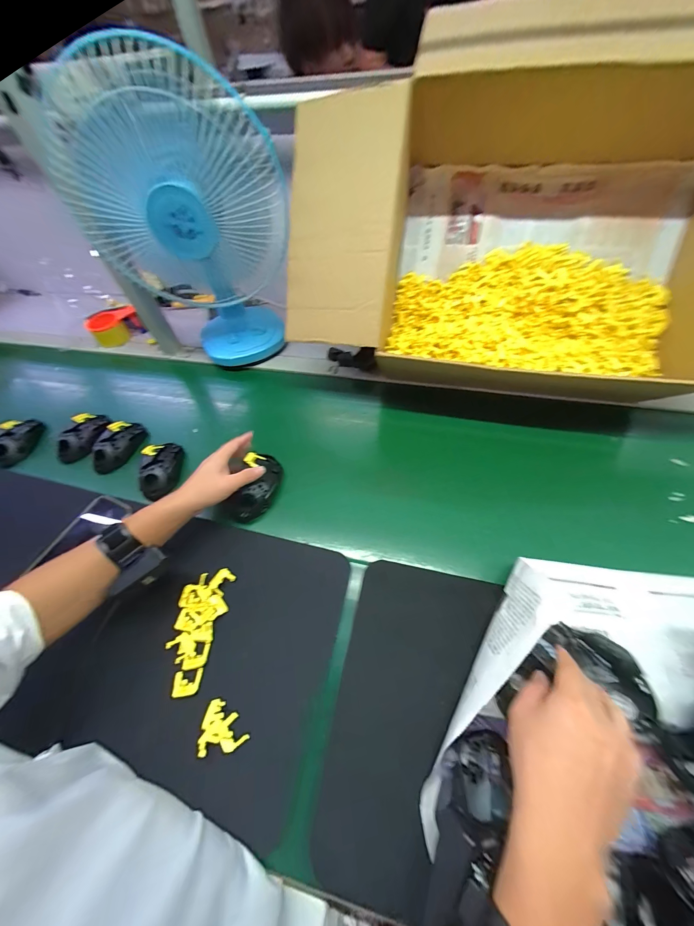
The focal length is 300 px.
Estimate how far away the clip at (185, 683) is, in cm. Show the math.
Endpoints: (171, 697), (202, 668)
Actual span ≈ 5.1 cm
Span in the image = √((202 − 171)² + (697 − 668)²) = 42 px
Distance from the camera = focal length × actual span / span in the image = 300 × 5.1 / 42 = 36.4 cm
